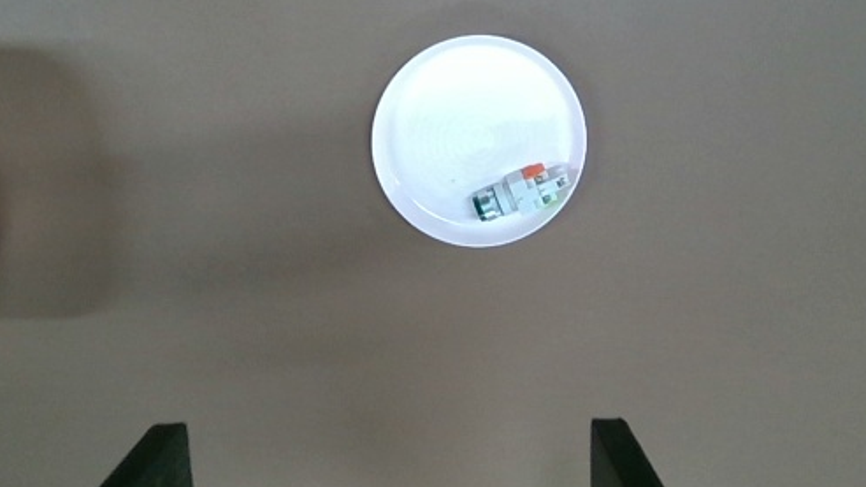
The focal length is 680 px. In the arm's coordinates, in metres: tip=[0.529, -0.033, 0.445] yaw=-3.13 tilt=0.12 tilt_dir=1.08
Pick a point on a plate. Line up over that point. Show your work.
Plate: at (476, 111)
Going straight down, the gripper lands at: (448, 139)
Gap right in the picture ≈ 0.025 m
Gap up in the picture ≈ 0.025 m
Picture right, in the arm's axes = (cos(yaw), sin(yaw)) = (cos(-3.13), sin(-3.13)) = (-1.000, -0.012)
Picture up, in the arm's axes = (-sin(yaw), cos(yaw)) = (0.012, -1.000)
Move = gap right × picture right + gap up × picture up = 0.025 × (-1.000, -0.012) + 0.025 × (0.012, -1.000) = (-0.025, -0.025) m
Goal = tip + move = (0.529, -0.033) + (-0.025, -0.025) = (0.504, -0.058) m
Distance to move = √((-0.025)² + (-0.025)²) = 0.035 m
Lined up before moving (within 0.02 m)? 0.035 ≥ 0.02, so no
